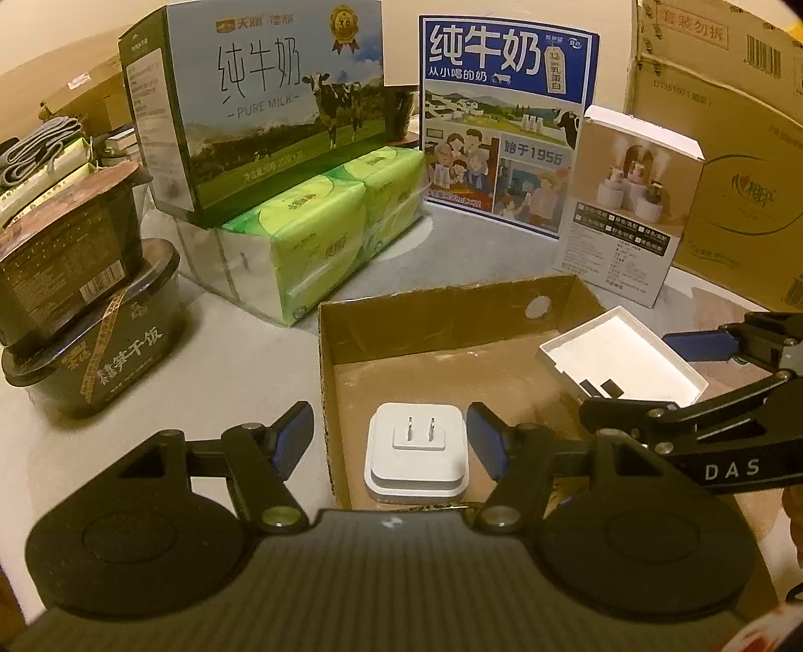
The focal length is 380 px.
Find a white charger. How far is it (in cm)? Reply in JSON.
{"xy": [416, 456], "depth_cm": 20.4}
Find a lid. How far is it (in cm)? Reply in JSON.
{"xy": [160, 254], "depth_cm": 29.0}
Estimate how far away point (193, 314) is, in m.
0.35
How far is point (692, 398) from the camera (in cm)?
16.2
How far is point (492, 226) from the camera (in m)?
0.47
